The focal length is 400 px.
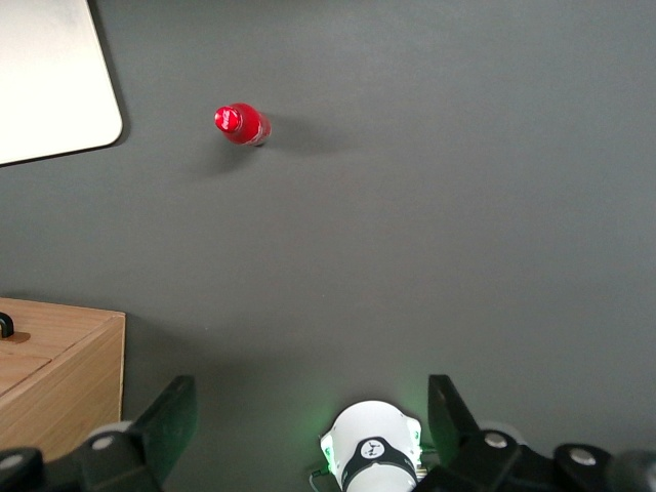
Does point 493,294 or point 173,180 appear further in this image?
point 493,294

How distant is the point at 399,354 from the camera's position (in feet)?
2.328

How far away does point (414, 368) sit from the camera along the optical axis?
717mm

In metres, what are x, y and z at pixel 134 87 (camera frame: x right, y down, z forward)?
(-0.300, -0.242, 0.594)

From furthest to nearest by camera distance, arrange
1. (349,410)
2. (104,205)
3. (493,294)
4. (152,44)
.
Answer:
(349,410), (493,294), (104,205), (152,44)

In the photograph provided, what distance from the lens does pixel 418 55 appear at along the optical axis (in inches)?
23.65

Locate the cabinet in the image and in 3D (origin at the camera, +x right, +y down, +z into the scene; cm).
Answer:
(62, 359), at (-36.2, 15.1, 52.3)

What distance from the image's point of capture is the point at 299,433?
73.6 cm

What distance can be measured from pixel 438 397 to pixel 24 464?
11.0 centimetres

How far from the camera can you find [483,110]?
62.2cm

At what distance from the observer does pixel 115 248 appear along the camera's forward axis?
25.43 inches

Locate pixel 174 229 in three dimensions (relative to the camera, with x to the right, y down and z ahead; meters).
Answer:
(-0.258, -0.029, 0.643)

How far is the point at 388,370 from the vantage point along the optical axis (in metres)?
0.716

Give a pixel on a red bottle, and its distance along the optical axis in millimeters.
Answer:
(241, 123), 458 millimeters

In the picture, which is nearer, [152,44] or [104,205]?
[152,44]

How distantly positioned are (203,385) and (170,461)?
0.639 metres

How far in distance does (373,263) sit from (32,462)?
597 mm

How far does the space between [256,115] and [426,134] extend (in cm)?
27.5

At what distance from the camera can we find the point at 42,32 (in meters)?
0.578
